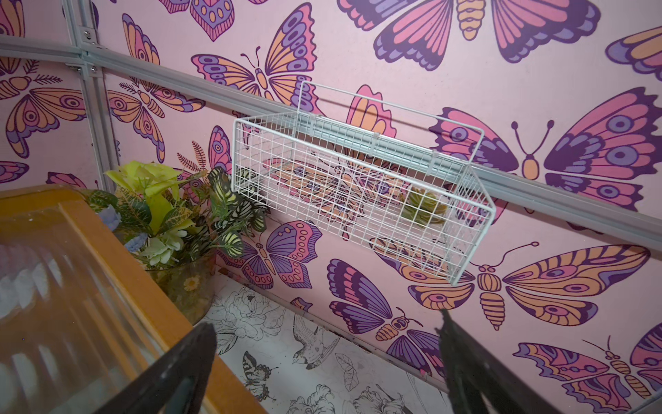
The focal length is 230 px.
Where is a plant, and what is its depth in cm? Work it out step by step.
Position in the image: (168, 227)
Edge pixels: (169, 268), (176, 170)
Apparent size = sqrt((176 - 169)^2 + (268 - 170)^2) = 98 px
Real size ≈ 15.8 cm
Depth = focal length * real size / apparent size = 230 * 15.8 / 98 = 37.1 cm
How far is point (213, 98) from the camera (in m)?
0.419
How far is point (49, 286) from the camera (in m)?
0.176
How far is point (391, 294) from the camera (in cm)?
48.3
